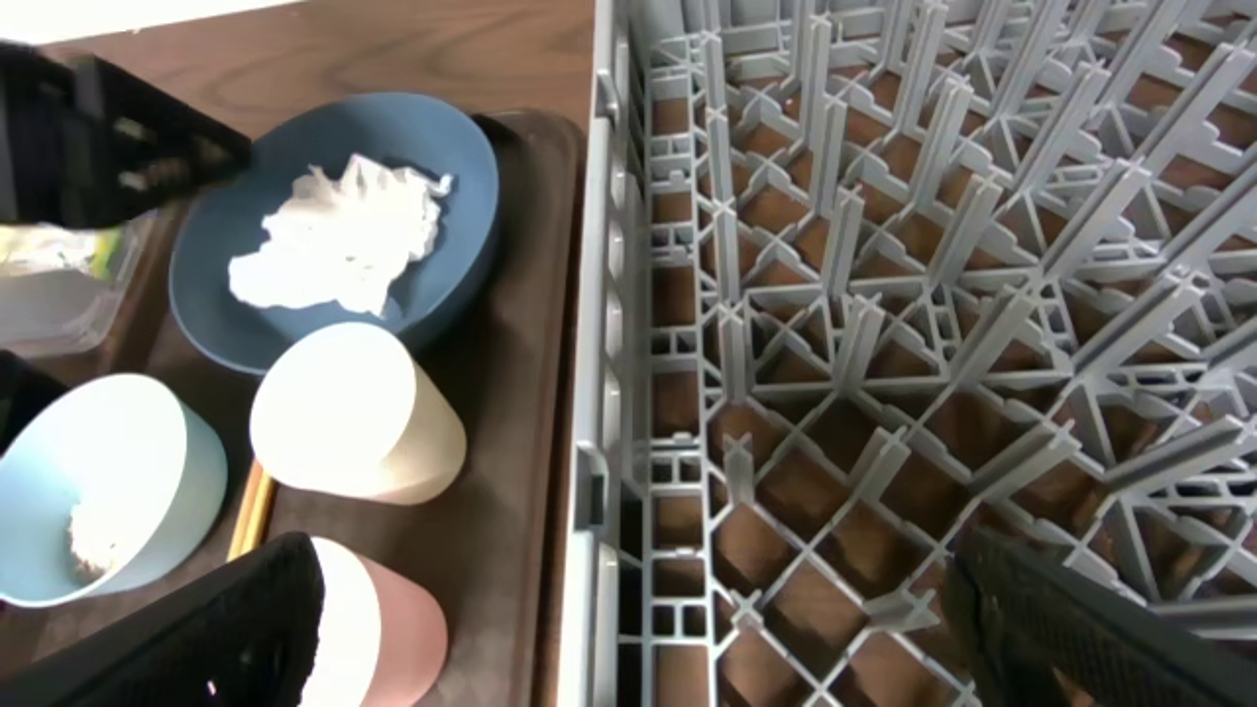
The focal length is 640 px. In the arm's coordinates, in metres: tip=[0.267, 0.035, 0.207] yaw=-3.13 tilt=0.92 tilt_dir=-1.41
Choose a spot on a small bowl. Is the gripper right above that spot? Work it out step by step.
Small bowl: at (114, 440)
Going straight down, the gripper lands at: (718, 645)
Error right in the picture ~ -0.335 m
Error up in the picture ~ 0.106 m
Picture right, in the arm's axes = (cos(yaw), sin(yaw)) = (cos(-3.13), sin(-3.13)) = (-1.000, -0.012)
Picture up, in the arm's axes = (-sin(yaw), cos(yaw)) = (0.012, -1.000)
Move = error right * picture right + error up * picture up = -0.335 * (-1.000, -0.012) + 0.106 * (0.012, -1.000) = (0.336, -0.102) m
New position = tip + move = (0.267, 0.035) + (0.336, -0.102) = (0.603, -0.067) m
Distance to move = sqrt(0.336**2 + (-0.102)**2) = 0.351 m
Lined up (within 0.02 m)? 0.351 >= 0.02, so no
